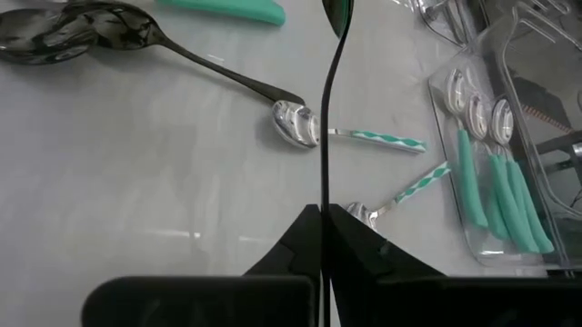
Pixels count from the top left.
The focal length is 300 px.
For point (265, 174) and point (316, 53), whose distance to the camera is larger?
point (316, 53)
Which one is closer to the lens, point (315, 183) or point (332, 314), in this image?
point (332, 314)
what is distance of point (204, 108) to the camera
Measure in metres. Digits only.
0.204
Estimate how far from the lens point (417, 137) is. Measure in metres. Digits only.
0.310
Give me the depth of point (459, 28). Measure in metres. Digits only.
0.443
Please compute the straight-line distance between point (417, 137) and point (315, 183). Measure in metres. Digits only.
0.148
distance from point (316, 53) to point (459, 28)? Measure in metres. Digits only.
0.300
